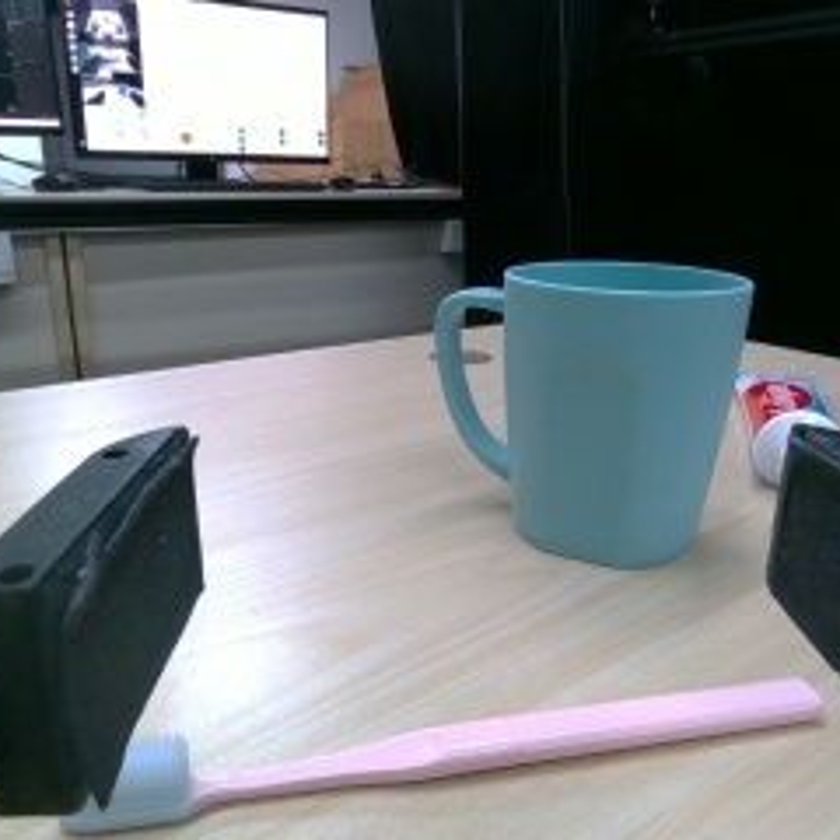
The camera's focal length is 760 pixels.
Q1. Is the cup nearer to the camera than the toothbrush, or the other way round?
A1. the toothbrush

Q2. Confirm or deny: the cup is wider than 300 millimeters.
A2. no

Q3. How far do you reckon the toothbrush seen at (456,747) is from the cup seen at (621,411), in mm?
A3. 122 millimeters

